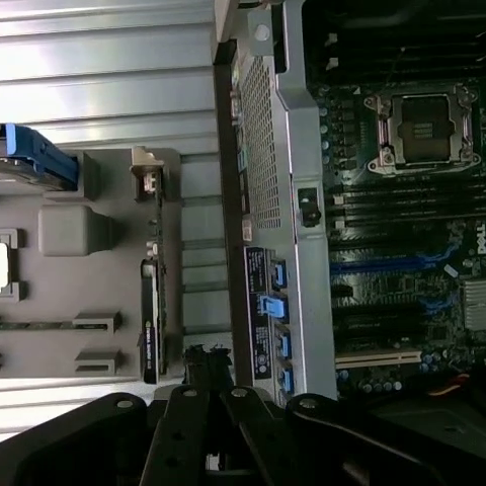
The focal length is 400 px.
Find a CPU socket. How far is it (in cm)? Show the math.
Position in the image: (424, 132)
Edges: (378, 133), (470, 127)
Size in the image = √((470 − 378)² + (133 − 127)²) = 92 px
Real size ≈ 8.4 cm
Depth = focal length × real size / size in the image = 400 × 8.4 / 92 = 36.5 cm
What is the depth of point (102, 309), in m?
0.365
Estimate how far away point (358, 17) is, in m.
0.334
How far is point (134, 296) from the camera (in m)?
0.364
